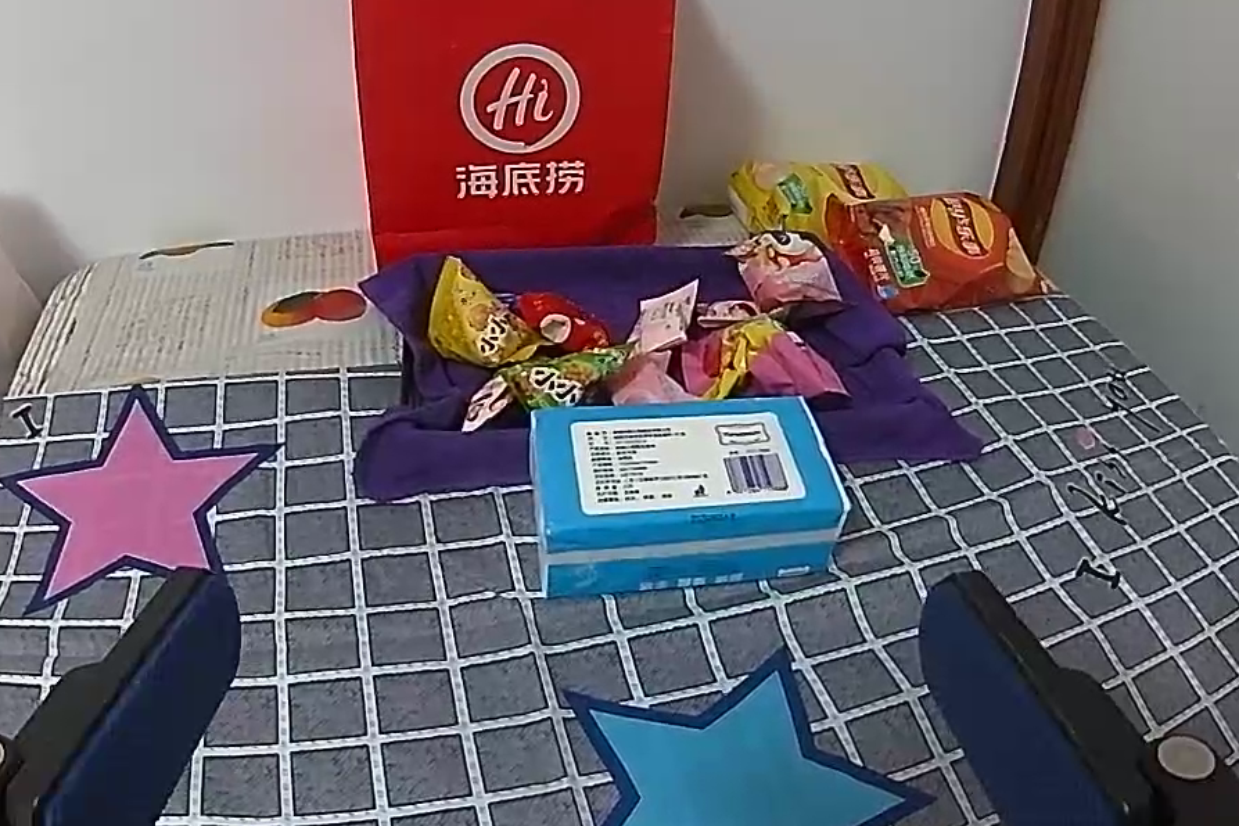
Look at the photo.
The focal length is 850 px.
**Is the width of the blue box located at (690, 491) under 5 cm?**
no

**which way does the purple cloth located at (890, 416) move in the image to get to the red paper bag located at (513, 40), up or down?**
up

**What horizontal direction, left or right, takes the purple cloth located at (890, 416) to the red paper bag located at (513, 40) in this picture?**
left

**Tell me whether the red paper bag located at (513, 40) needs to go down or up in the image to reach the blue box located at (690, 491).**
down

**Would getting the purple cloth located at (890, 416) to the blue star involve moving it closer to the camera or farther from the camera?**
closer

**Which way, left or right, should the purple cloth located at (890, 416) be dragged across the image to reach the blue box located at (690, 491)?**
left

